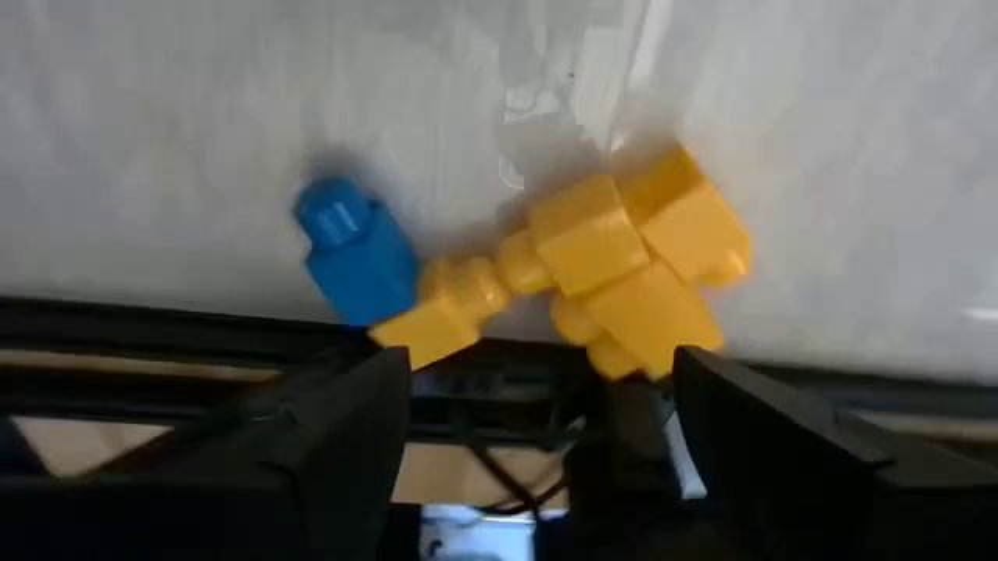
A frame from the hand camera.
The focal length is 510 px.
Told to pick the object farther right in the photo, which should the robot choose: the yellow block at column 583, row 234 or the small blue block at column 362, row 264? The yellow block.
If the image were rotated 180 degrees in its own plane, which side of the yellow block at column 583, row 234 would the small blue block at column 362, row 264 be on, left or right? Right.
